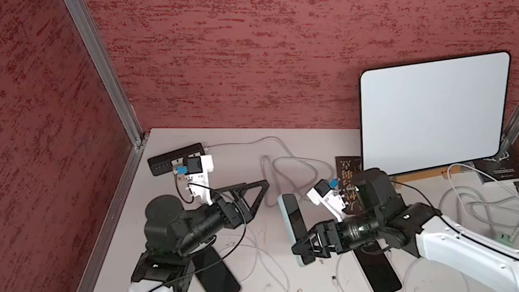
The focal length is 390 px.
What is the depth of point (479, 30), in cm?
99.1
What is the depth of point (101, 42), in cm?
100.8
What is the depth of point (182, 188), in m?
0.687
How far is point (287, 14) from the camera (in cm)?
95.4
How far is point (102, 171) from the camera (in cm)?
107.5
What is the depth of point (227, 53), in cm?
104.3
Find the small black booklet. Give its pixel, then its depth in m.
(507, 166), 1.151 m
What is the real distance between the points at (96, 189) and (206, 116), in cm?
37.9
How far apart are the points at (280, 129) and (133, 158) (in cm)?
47.7
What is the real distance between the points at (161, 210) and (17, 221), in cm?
37.1
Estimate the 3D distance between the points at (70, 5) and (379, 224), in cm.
87.3
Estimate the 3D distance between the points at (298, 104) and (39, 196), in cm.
69.9
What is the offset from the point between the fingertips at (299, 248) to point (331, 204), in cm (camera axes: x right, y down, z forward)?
6.3, -9.1, -2.4
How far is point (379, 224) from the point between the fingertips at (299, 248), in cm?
18.8
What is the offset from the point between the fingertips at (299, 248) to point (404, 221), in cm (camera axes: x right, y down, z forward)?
17.3, -7.3, -15.0
